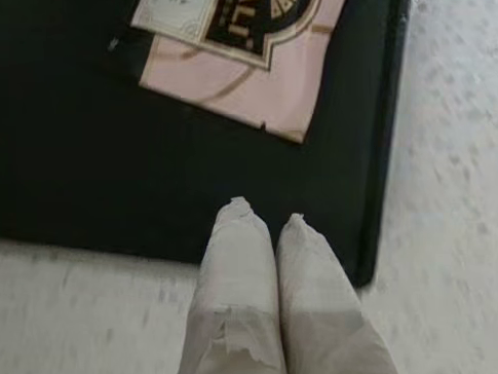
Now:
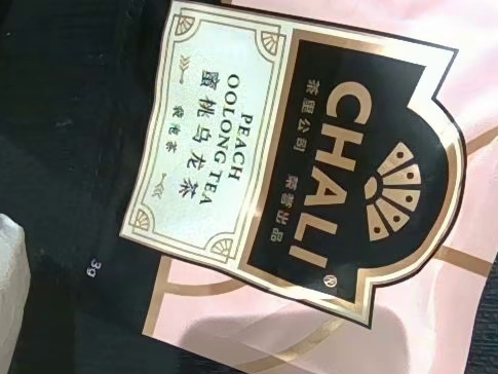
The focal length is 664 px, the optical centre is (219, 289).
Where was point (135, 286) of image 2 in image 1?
[137, 55]
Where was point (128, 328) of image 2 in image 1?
[131, 82]
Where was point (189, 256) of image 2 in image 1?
[171, 34]
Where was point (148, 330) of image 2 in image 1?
[142, 83]
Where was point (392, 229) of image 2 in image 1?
[283, 10]
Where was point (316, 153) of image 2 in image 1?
out of view
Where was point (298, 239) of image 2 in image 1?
[233, 21]
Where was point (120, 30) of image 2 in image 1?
out of view
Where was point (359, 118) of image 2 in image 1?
out of view
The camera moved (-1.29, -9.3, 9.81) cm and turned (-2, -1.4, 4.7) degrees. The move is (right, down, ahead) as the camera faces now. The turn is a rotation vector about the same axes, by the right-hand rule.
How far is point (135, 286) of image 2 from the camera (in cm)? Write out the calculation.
In image 1: (137, 55)
Lens distortion: small
With the camera's turn undone = (137, 55) rotated by (2, 1.4, -4.7) degrees = (132, 36)
Disparity in y = 36 - 286 = -250 px
Pixels from centre = 36 - 289 = -253 px
Depth = (focal length * move down - pixels from centre * move ahead) / disparity = (664 * (-9.3) - (-253) * 9.81) / (-250) = (-6175.2 - (-2481.93)) / (-250) = -3693.27 / (-250) = 14.8 cm
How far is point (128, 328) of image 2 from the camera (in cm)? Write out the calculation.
In image 1: (131, 82)
Lens distortion: small
With the camera's turn undone = (131, 82) rotated by (2, 1.4, -4.7) degrees = (129, 64)
Disparity in y = 64 - 328 = -264 px
Pixels from centre = 64 - 289 = -225 px
Depth = (focal length * move down - pixels from centre * move ahead) / disparity = (664 * (-9.3) - (-225) * 9.81) / (-264) = (-6175.2 - (-2207.25)) / (-264) = -3967.95 / (-264) = 15.0 cm
